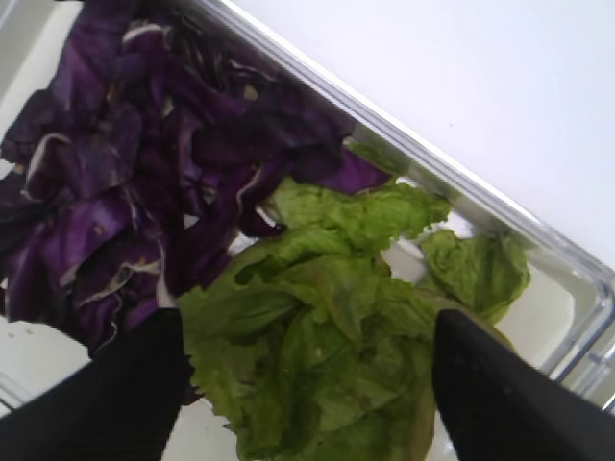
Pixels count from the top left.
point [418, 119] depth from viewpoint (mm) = 173
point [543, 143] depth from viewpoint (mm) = 169
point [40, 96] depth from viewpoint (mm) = 163
